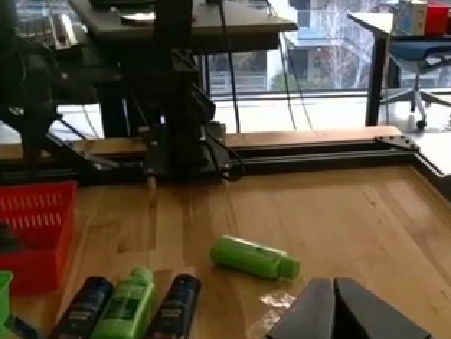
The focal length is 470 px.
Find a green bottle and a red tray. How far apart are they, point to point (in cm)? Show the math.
Green bottle: pixel (267, 263), depth ≈ 49.5 cm
Red tray: pixel (33, 207), depth ≈ 55.6 cm
Difference in the image plane ≈ 29.0 cm
Depth difference = 55.6 - 49.5 = 6.1 cm
Distance = sqrt(difference in the image plane^2 + depth difference^2) = sqrt(29.0^2 + 6.1^2) = 29.6 cm
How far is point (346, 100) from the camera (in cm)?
371.6
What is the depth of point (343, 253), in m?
0.55
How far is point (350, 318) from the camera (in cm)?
8.4
